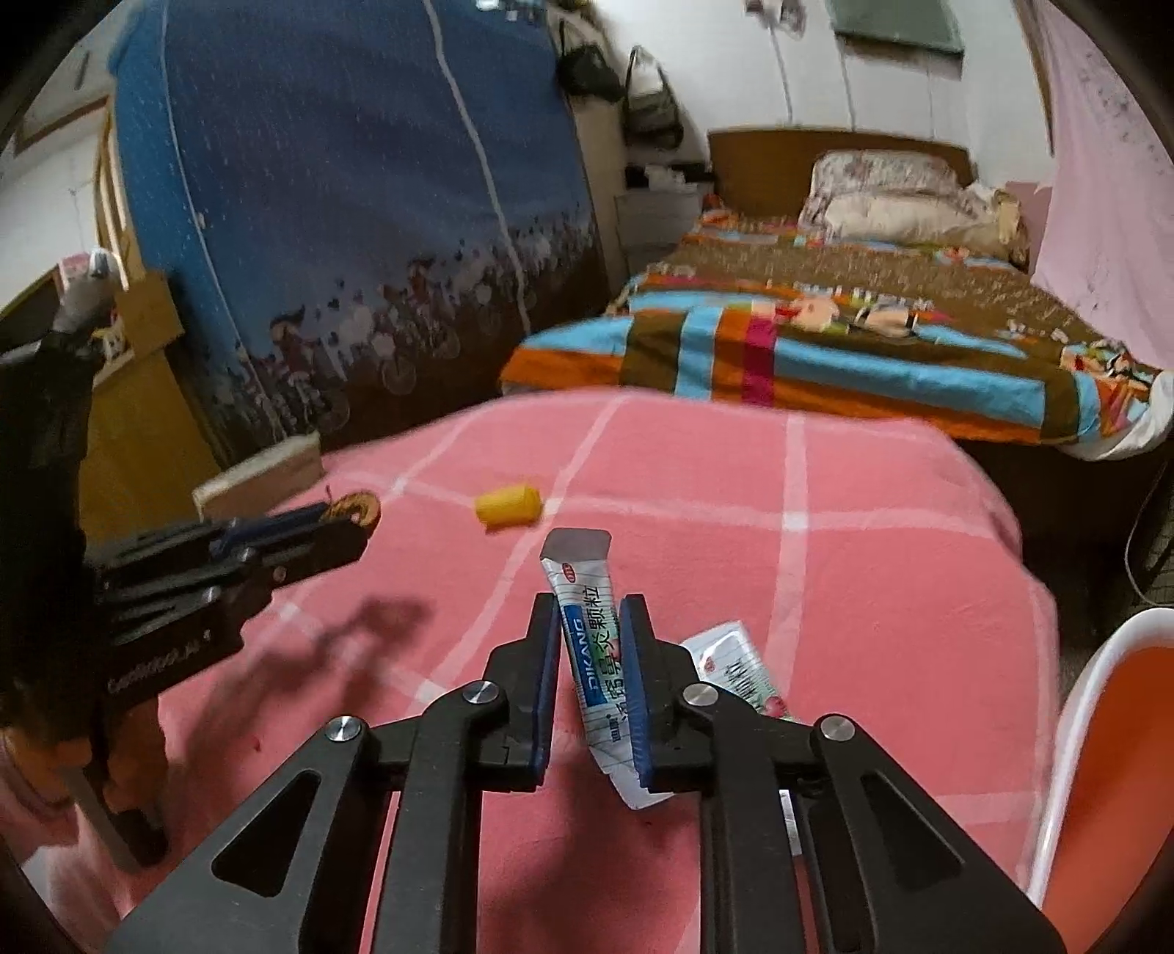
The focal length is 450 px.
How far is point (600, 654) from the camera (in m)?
0.11
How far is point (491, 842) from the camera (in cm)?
9.1
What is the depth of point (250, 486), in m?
0.29
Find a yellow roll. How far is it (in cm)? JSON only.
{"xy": [515, 505], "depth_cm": 20.3}
